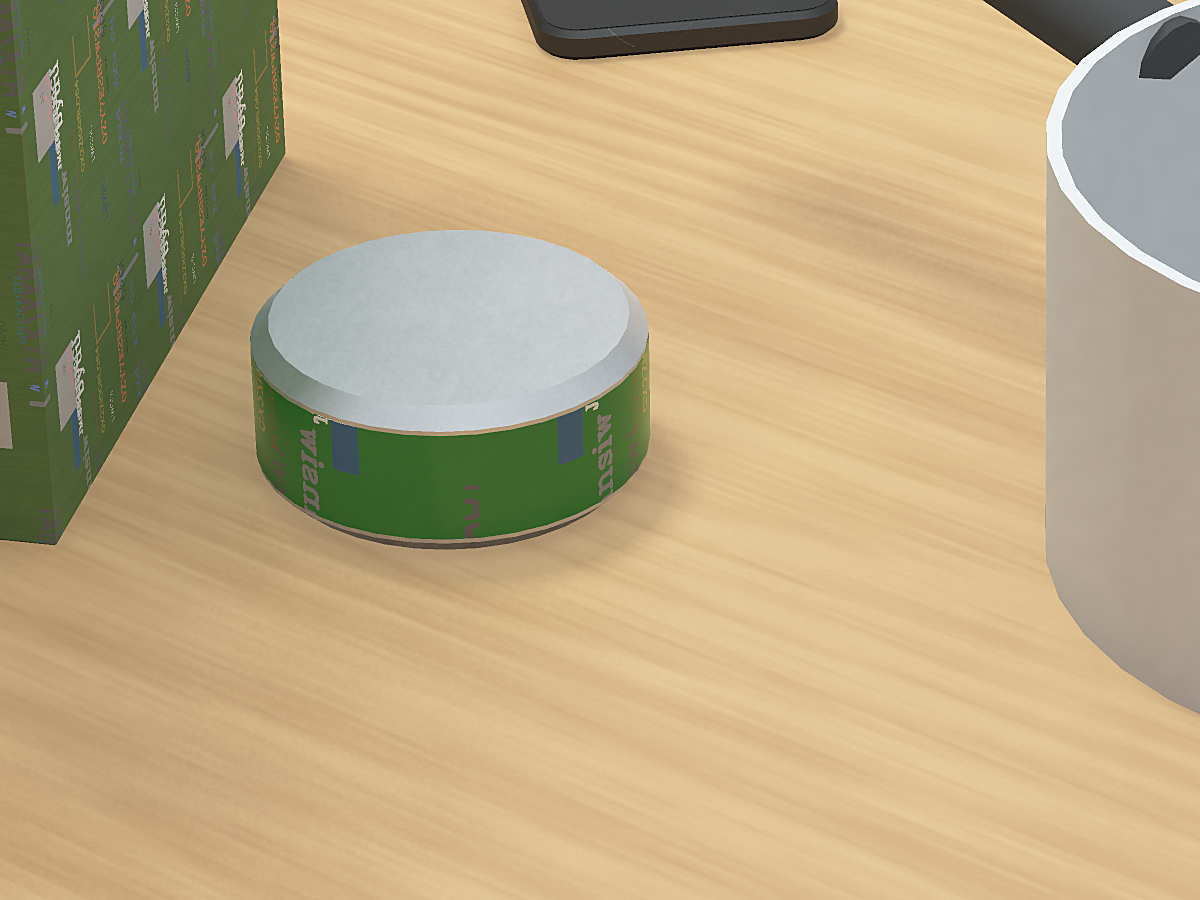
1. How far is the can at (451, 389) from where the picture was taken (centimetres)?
102.2 cm
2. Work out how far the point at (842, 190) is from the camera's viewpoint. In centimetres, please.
117.1 cm
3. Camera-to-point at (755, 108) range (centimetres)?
120.9 cm
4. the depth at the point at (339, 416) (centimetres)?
102.1 cm
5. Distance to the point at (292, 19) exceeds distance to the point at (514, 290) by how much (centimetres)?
19.9 cm
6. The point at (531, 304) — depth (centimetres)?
105.3 cm
